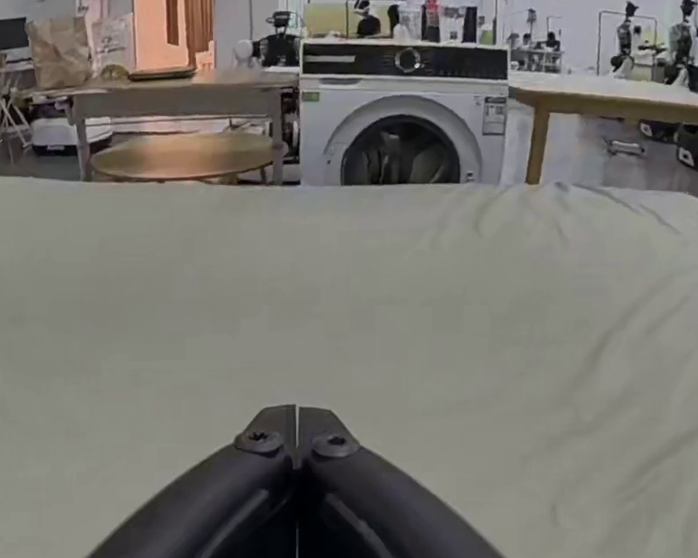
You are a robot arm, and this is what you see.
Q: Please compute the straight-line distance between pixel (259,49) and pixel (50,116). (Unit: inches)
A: ~82.5 inches
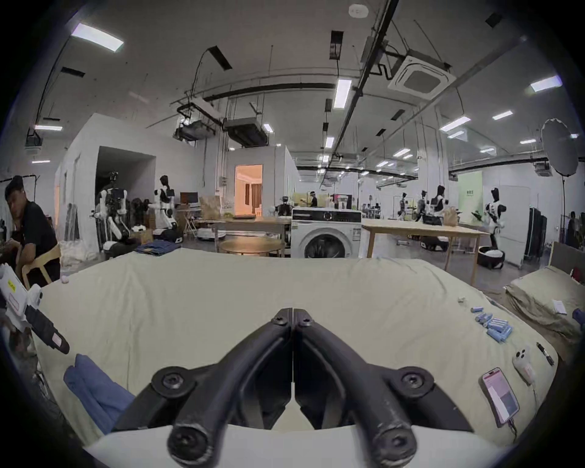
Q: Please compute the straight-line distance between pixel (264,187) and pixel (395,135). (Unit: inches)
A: ~260.6 inches
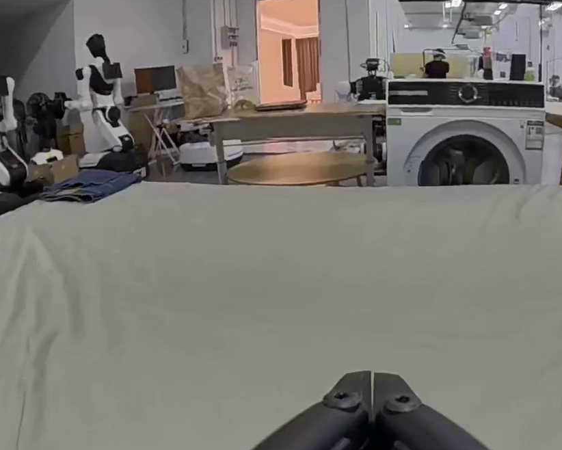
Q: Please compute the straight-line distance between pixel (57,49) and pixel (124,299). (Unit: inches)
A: ~213.3 inches
